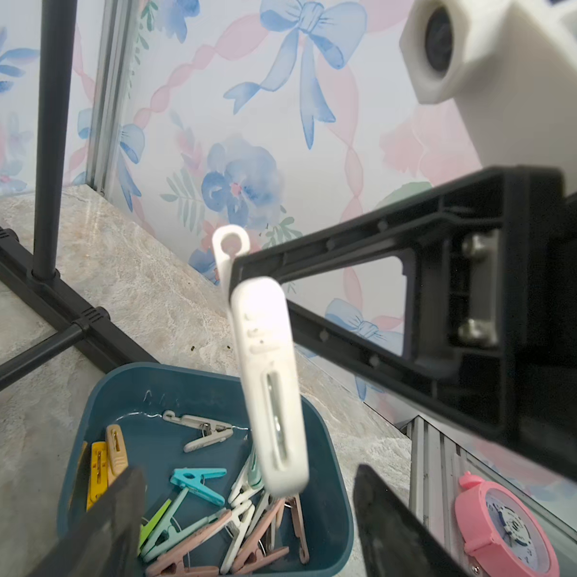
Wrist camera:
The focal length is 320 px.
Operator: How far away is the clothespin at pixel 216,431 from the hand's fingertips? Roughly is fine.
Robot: 29 centimetres
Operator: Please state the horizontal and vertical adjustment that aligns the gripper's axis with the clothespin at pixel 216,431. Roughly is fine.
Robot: left 4 centimetres / down 21 centimetres
